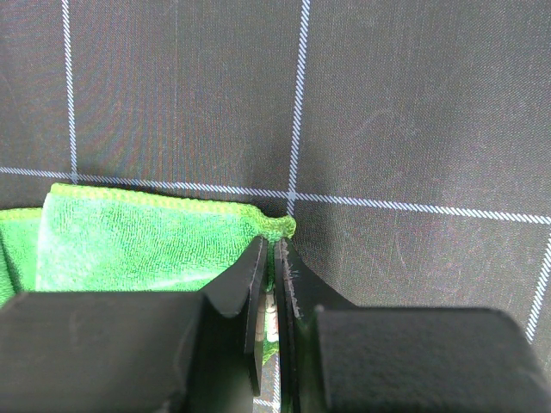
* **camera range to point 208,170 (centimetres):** 15.2
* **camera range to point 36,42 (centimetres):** 15.6
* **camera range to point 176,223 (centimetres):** 15.3
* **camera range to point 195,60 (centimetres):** 14.4
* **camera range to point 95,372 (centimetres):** 3.0
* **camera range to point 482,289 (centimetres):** 13.9
